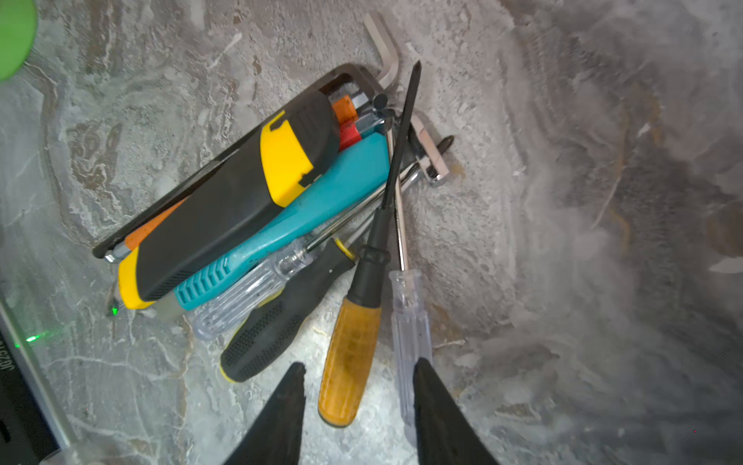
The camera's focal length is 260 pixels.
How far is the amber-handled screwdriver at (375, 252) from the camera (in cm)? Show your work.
Actual size ≈ 16.4 cm
Opposite edges: (332, 425), (420, 74)
Size in pixels = √((420 − 332)² + (425 − 74)²) = 362 px
Depth = focal length × actual size ÷ size in pixels = 260 × 16.4 ÷ 362 = 11.8 cm
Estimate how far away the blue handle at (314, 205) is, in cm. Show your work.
Actual size ≈ 13.9 cm
Opposite edges: (187, 310), (387, 147)
Size in pixels = √((387 − 187)² + (310 − 147)²) = 258 px
Depth = focal length × actual size ÷ size in pixels = 260 × 13.9 ÷ 258 = 14.0 cm
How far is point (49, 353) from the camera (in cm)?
18.1
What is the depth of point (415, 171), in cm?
13.1
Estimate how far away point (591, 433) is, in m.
0.11
